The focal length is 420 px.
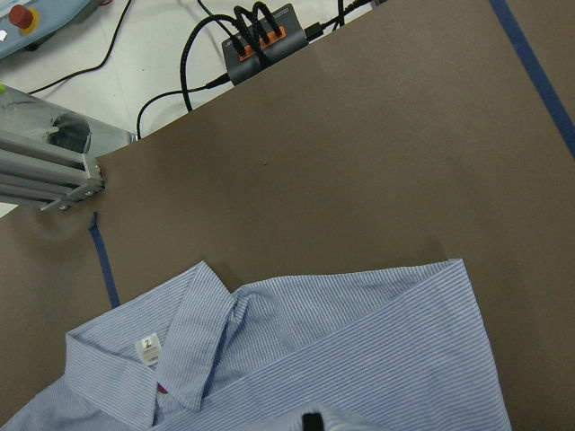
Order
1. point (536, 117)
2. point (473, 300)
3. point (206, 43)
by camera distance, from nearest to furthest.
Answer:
point (473, 300), point (536, 117), point (206, 43)

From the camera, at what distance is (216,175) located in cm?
37.4

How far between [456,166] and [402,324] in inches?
4.87

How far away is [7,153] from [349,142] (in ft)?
0.861

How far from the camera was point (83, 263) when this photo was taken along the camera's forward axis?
409 millimetres

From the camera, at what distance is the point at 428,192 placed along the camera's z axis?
314 mm

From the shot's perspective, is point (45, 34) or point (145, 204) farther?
point (45, 34)

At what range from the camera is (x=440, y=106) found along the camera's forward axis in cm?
31.9

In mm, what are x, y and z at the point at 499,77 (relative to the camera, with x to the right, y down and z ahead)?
(156, -102, 308)

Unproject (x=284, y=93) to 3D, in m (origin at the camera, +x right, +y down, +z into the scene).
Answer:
(-0.004, -0.105, 0.361)

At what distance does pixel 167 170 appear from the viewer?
39.0 cm

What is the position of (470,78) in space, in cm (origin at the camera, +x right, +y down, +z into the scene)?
(13.7, -10.3, 31.4)

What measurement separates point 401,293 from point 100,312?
28.1 centimetres

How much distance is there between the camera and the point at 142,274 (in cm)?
38.6

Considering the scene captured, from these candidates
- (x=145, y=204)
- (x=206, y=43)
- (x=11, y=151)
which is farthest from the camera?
(x=206, y=43)

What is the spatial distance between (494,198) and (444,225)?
39 millimetres

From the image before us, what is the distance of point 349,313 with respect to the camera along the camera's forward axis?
0.322 metres

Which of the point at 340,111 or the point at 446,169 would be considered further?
the point at 340,111

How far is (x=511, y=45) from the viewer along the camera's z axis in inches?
12.11

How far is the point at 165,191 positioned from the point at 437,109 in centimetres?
24.6

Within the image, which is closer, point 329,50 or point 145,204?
point 329,50

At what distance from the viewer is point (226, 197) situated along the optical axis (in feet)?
1.206

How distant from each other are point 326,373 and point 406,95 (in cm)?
22.5
